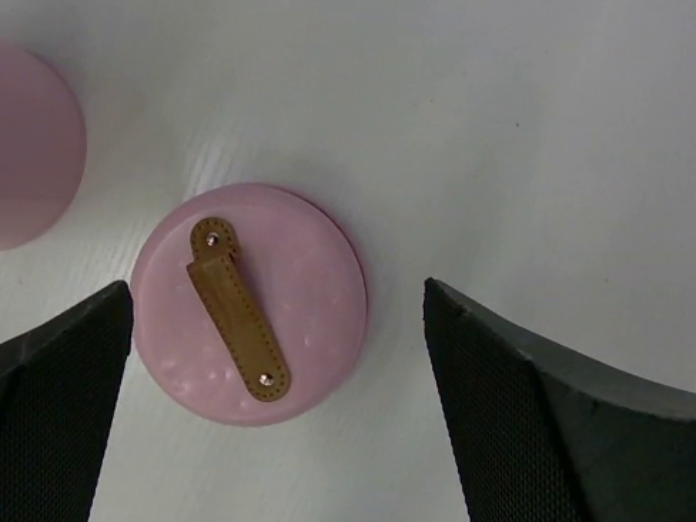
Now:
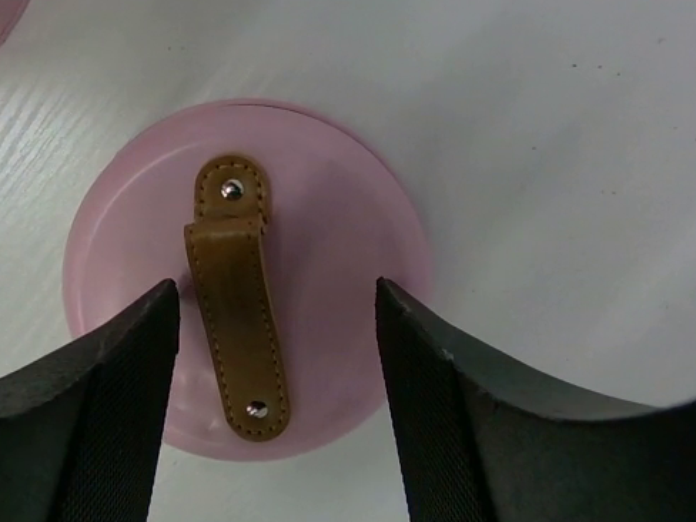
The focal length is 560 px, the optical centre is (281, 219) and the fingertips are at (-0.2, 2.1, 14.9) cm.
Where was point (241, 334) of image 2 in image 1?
[242, 332]
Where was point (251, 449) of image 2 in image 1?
[269, 409]
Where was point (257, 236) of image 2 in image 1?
[227, 258]
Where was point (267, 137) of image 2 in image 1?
[231, 203]
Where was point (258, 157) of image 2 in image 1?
[224, 215]
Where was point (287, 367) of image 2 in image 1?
[278, 346]
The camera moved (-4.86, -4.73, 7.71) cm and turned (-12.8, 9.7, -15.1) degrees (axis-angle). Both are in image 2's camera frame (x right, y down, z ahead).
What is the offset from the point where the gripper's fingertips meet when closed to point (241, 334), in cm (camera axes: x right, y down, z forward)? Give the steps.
Match in image 1: (242, 332)
Lens distortion: small
Without the rotation = (242, 332) rotated by (12.8, -9.7, 15.1) degrees = (135, 181)
Shift in y = 181 − 334 = -153 px
Pixels from centre = 181 − 219 = -38 px
Depth = (focal length × move down − pixels from centre × move ahead) / shift = (560 × (-4.73) − (-38) × 7.71) / (-153) = (-2648.8 − (-292.98)) / (-153) = -2355.82 / (-153) = 15.4 cm
Right of the camera = (x − centre x) × depth / focal length = (241 − 281) × 15.4 / 560 = -1.1 cm
Down from the camera = (y − centre y) × depth / focal length = (334 − 219) × 15.4 / 560 = 3.2 cm
Offset = (right, down, depth) − fingertips = (-1.1, 3.2, 15.4) − (-0.2, 2.1, 14.9) = (-0.9, 1.1, 0.5) cm
Between the fingers? maybe
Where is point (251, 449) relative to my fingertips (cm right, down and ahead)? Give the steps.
Match in image 1: (269, 409)
Lens distortion: small
Without the rotation = (269, 409) rotated by (12.8, -9.7, 15.1) degrees = (144, 260)
Shift in y = 260 − 449 = -189 px
Pixels from centre = 260 − 219 = 41 px
Depth = (focal length × move down − pixels from centre × move ahead) / shift = (560 × (-4.73) − 41 × 7.71) / (-189) = (-2648.8 − 316.11) / (-189) = -2964.91 / (-189) = 15.7 cm
Right of the camera = (x − centre x) × depth / focal length = (251 − 281) × 15.7 / 560 = -0.8 cm
Down from the camera = (y − centre y) × depth / focal length = (449 − 219) × 15.7 / 560 = 6.4 cm
Offset = (right, down, depth) − fingertips = (-0.8, 6.4, 15.7) − (-0.2, 2.1, 14.9) = (-0.6, 4.3, 0.8) cm
Between the fingers? no
